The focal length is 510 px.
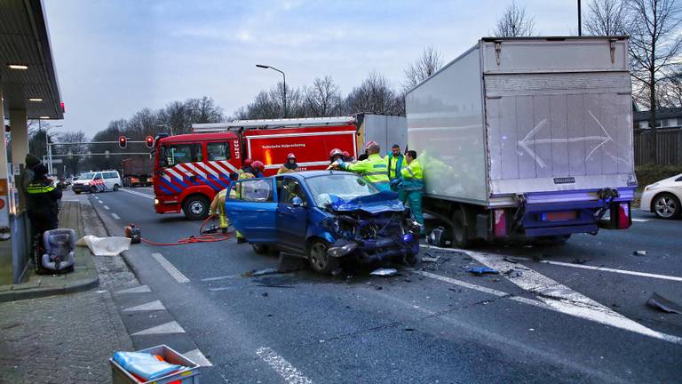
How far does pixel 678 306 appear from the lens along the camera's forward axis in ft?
17.6

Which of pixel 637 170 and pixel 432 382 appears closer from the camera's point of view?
pixel 432 382

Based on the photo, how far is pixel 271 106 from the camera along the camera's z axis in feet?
191

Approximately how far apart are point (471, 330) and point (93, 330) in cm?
384

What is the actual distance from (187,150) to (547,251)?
36.7 feet

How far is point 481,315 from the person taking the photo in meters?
5.42

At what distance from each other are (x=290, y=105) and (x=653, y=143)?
3937 centimetres

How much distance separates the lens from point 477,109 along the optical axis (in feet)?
25.9

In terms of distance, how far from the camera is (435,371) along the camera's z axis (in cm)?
402

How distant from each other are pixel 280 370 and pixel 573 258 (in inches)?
225

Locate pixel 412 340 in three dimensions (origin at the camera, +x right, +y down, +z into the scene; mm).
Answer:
(661, 1368, 4754)

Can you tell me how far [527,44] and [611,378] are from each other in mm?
5493

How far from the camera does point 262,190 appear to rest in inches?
362

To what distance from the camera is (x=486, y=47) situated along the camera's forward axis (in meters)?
7.66

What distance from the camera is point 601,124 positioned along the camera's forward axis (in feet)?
26.1

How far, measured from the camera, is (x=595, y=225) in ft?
26.5

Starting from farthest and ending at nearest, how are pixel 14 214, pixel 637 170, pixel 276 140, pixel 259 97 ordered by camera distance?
pixel 259 97, pixel 637 170, pixel 276 140, pixel 14 214

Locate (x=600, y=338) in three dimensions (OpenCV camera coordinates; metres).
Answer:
(2.32, 1.31, 4.59)

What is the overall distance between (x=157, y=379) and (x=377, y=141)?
15550mm

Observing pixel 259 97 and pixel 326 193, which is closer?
pixel 326 193

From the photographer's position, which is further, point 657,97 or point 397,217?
point 657,97

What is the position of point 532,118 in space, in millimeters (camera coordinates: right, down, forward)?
(2918, -1117, 7836)

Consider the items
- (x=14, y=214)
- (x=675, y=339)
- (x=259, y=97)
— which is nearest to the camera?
(x=675, y=339)
